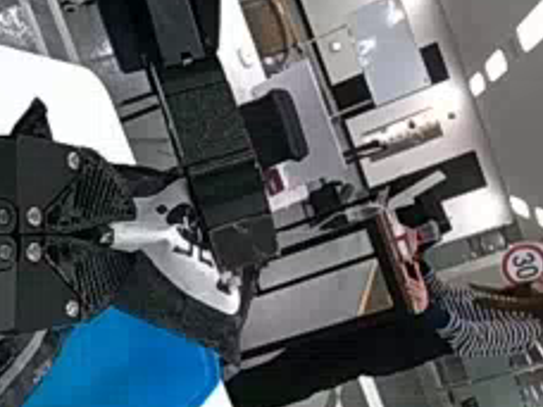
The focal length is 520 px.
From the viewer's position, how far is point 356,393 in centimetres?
417.2

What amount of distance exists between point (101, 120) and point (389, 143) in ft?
19.29

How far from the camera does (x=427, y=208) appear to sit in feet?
7.58

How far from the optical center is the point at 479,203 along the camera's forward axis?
6.14 m

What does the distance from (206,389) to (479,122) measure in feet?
20.84

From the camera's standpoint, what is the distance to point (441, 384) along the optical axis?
6.30m

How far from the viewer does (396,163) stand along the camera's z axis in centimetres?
630.4

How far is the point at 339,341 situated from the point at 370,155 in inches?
182.68

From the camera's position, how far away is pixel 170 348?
0.56 metres

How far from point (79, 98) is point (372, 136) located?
19.455 feet

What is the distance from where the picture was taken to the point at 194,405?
1.633 feet

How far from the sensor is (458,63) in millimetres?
6286

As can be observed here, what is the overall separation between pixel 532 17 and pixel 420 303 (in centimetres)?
386.9

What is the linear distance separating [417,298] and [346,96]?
15.619 ft

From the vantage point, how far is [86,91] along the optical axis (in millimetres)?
668

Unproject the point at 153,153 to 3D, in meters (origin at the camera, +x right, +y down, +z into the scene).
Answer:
(-0.591, -0.249, 2.661)

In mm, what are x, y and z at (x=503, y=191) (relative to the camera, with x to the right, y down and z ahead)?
(2809, -142, 6118)

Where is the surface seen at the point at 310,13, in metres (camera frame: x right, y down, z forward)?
(0.480, -2.283, 6.312)
